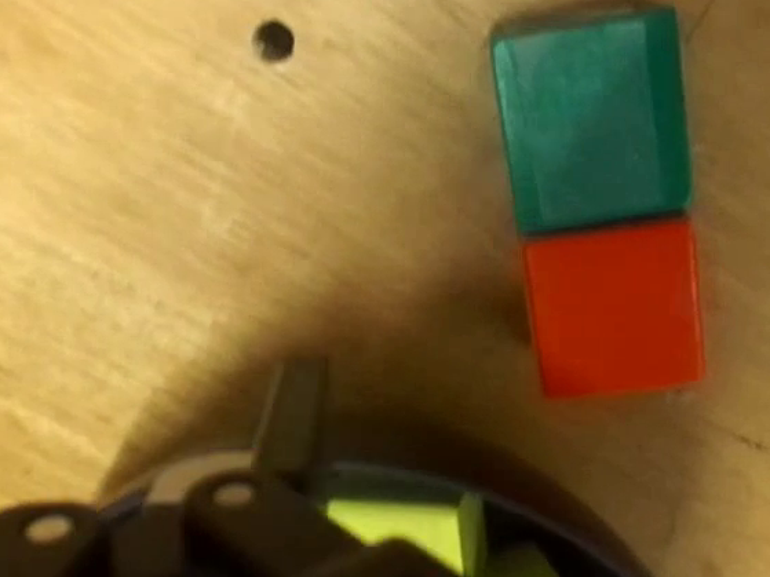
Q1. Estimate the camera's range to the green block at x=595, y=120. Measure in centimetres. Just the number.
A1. 20.3

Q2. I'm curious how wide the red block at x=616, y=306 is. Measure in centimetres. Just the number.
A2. 3.6

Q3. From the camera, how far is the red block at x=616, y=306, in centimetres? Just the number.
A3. 21.6

